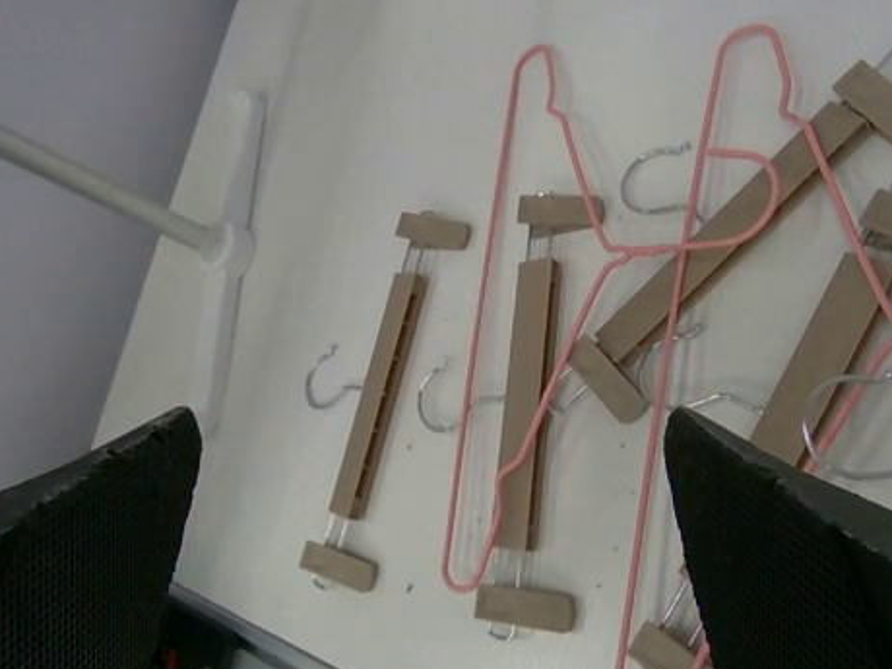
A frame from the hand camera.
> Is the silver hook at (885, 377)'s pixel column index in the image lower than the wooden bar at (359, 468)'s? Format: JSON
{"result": "no"}
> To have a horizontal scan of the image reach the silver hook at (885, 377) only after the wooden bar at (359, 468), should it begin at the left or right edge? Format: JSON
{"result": "left"}
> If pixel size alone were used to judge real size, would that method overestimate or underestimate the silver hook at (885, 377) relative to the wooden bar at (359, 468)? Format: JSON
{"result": "overestimate"}
